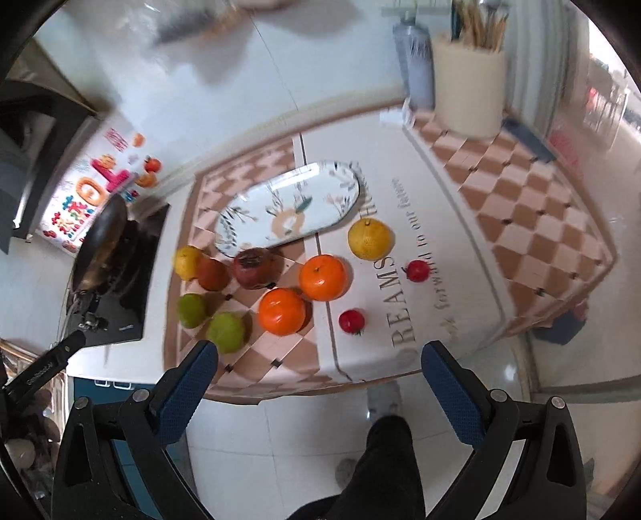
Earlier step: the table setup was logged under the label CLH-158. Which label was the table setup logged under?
CLH-158
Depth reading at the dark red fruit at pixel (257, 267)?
approx. 32.7 centimetres
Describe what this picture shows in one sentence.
A wide-angle view from above shows a kitchen table with a brown and white checked cloth, assorted fruit and a patterned plate, with black gripper jaws in the foreground and a pan on a stove to the left.
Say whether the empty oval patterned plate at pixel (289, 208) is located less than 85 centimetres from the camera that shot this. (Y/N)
Y
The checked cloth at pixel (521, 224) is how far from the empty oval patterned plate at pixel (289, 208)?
approx. 37.1 centimetres
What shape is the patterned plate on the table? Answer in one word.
Oval
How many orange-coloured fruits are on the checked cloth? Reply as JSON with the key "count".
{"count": 2}
